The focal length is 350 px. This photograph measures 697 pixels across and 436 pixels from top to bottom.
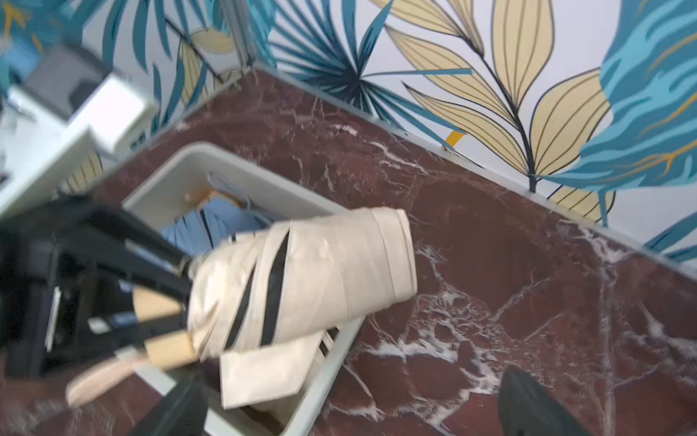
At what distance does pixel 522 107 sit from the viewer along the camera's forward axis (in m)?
0.500

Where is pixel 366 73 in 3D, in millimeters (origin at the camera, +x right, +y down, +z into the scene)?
(33, -252, 639)

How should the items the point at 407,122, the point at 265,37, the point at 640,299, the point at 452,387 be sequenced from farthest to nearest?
the point at 265,37, the point at 407,122, the point at 640,299, the point at 452,387

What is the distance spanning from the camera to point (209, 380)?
1.313 feet

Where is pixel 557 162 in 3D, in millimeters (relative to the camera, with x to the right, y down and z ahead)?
(316, -80, 524)

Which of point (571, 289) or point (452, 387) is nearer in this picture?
point (452, 387)

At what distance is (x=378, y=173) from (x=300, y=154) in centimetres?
14.5

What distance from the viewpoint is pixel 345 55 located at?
64.0 cm

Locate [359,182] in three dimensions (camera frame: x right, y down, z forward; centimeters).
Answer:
(1.8, -5.7, 59.0)

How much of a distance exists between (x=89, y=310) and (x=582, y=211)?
622mm

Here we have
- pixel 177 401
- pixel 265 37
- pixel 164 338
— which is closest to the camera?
pixel 177 401

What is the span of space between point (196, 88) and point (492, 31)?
2.045 ft

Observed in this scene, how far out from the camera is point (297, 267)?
204mm

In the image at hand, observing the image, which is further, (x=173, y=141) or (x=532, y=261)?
(x=173, y=141)

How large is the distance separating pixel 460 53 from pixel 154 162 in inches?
21.46

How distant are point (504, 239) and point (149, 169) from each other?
0.602 meters

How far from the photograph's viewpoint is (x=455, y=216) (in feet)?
1.792

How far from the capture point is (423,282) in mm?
492

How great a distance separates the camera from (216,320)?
202 millimetres

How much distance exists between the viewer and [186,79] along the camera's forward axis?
2.438ft

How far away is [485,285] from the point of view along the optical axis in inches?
19.13

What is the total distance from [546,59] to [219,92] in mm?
611

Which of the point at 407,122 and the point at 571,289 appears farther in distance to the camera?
the point at 407,122
